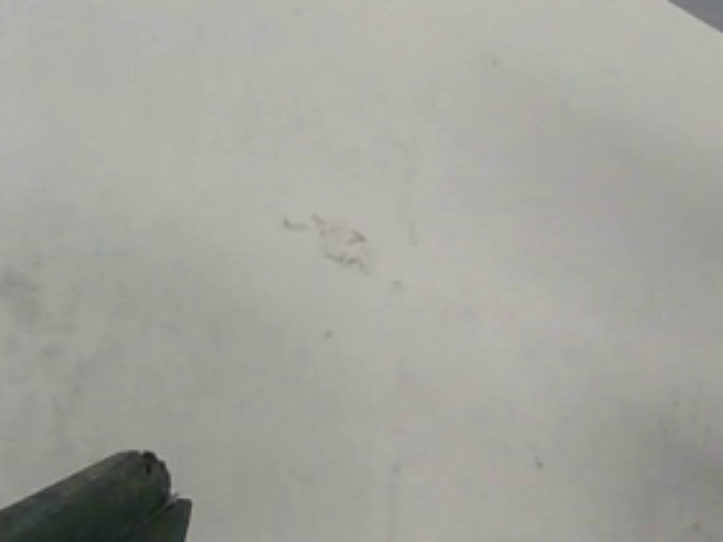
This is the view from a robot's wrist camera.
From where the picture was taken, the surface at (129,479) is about 5.3 in away.
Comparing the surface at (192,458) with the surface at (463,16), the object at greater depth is the surface at (463,16).
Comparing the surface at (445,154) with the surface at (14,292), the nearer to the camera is the surface at (14,292).
